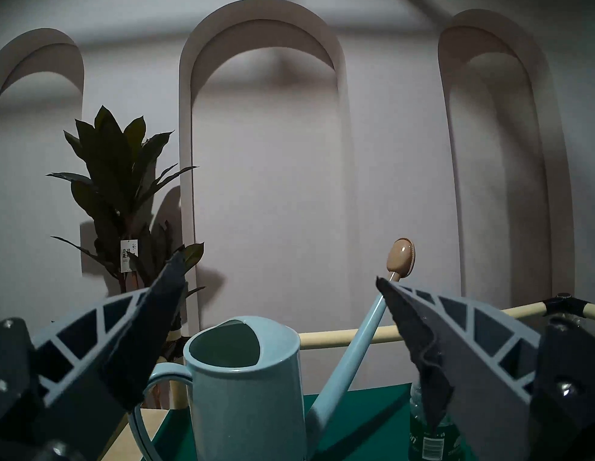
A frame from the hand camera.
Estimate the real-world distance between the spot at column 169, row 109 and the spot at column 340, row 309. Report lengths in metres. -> 1.29 m
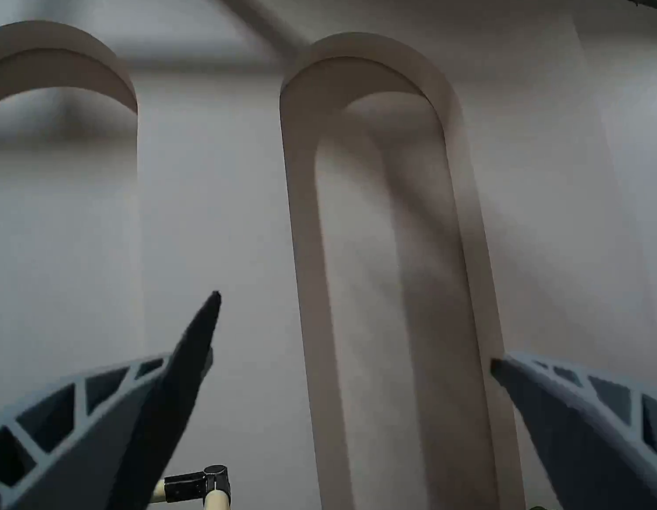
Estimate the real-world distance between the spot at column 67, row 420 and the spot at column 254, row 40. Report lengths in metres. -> 1.75 m
